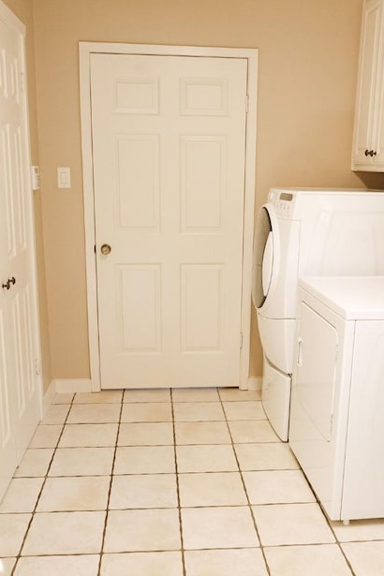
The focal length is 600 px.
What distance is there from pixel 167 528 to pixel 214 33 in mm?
2654

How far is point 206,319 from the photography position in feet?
12.5

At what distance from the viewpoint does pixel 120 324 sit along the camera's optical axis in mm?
3772

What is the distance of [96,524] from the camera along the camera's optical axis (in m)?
2.40

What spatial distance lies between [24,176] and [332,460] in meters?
2.05

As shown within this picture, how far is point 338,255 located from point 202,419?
4.04ft

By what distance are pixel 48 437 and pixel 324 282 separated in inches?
65.4

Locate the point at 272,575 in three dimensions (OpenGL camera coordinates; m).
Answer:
(0.29, -1.03, -2.09)

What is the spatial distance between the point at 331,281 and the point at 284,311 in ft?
0.90

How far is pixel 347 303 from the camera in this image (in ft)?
7.66

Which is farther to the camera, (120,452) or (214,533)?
(120,452)

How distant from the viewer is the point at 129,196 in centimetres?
363

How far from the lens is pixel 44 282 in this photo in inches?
143

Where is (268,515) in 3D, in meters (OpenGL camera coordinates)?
(0.32, -0.95, -2.46)

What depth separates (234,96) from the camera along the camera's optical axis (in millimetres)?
3563

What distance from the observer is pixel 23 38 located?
3160 millimetres

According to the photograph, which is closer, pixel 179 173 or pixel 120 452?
pixel 120 452

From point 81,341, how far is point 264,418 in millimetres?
1227

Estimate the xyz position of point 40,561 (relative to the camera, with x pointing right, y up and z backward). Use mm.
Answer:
(-555, -1004, -2175)

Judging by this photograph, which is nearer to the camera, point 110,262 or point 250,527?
point 250,527

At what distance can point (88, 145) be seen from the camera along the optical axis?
3555 mm

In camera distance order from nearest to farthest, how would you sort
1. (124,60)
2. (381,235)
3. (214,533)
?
(214,533)
(381,235)
(124,60)

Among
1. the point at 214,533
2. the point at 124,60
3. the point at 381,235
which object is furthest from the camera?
the point at 124,60
